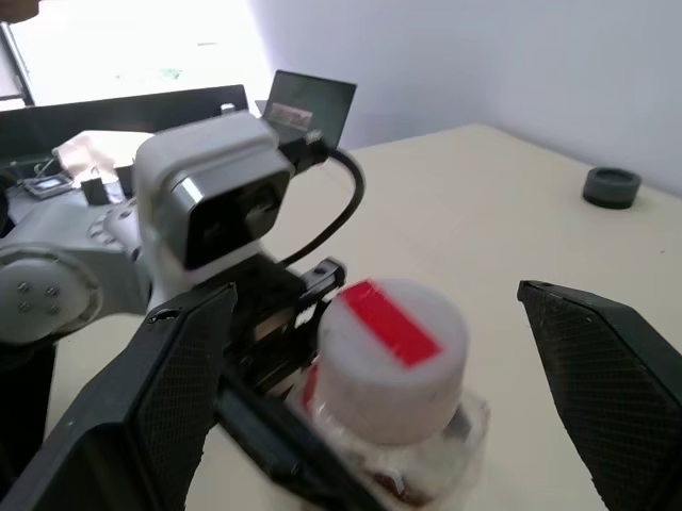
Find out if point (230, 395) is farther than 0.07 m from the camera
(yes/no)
yes
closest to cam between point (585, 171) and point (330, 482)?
point (330, 482)
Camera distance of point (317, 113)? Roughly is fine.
1.03 m
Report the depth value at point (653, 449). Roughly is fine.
0.06 m
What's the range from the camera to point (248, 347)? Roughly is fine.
0.16 m
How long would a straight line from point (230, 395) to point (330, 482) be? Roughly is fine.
0.04 m
